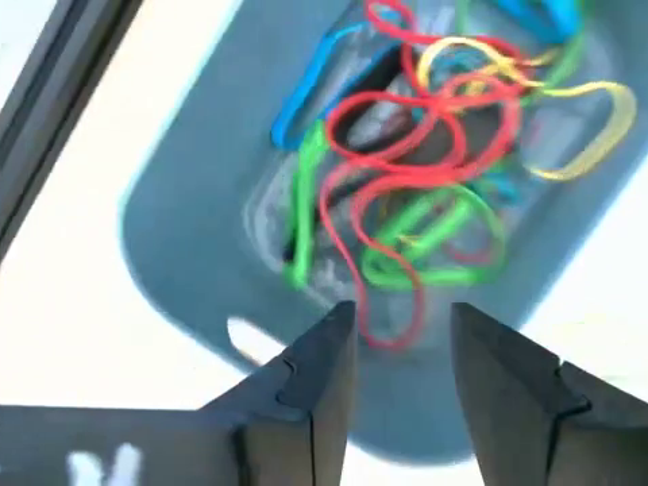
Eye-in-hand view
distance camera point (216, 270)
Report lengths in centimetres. 17.5cm
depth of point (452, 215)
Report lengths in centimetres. 19.5cm
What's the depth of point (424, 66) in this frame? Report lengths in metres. 0.181m
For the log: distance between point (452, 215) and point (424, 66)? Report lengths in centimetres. 6.5cm
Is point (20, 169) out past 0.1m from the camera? yep
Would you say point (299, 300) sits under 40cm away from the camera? yep
